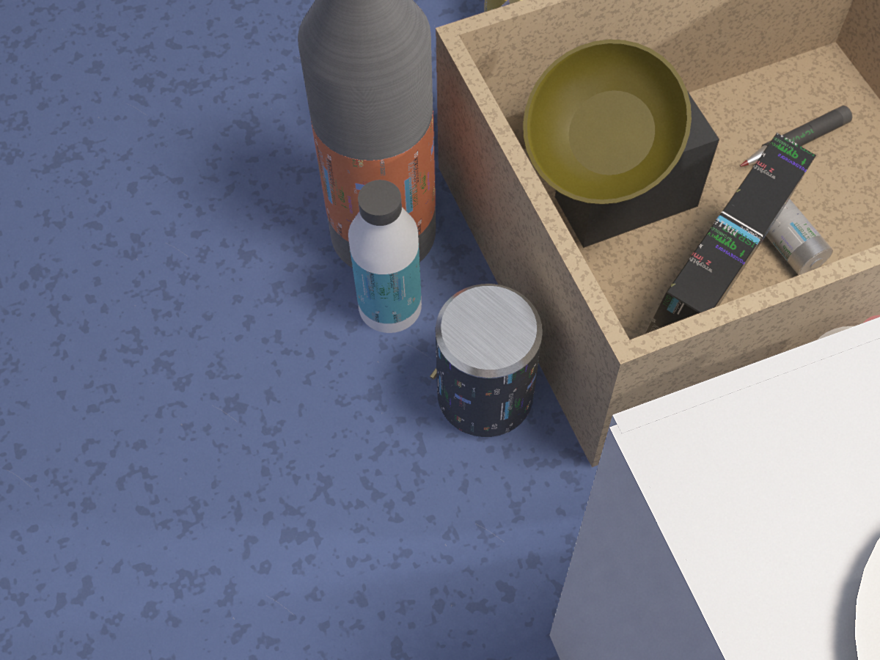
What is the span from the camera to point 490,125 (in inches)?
31.80

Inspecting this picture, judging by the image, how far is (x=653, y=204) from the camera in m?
0.941

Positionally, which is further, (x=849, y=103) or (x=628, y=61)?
(x=849, y=103)

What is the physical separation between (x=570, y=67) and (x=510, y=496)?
1.059 ft

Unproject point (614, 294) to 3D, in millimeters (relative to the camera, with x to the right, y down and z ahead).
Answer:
(141, -29, 935)

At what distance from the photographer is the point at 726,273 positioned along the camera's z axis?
2.641 ft

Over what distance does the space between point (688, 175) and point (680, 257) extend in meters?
0.069

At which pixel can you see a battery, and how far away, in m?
(798, 240), 0.920 m

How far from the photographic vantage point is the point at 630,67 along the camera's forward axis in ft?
2.840

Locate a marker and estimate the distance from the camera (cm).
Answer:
[810, 130], 99.2 cm

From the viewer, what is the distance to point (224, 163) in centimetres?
100.5

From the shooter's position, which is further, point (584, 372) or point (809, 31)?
point (809, 31)

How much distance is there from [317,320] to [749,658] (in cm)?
54.5

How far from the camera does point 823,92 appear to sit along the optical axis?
103.1 centimetres

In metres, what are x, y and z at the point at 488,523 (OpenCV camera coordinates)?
(0.035, 0.141, 0.847)

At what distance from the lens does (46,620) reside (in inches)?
32.14

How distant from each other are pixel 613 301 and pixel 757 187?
0.153 m

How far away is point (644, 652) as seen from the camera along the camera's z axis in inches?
22.27

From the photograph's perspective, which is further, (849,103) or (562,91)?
(849,103)
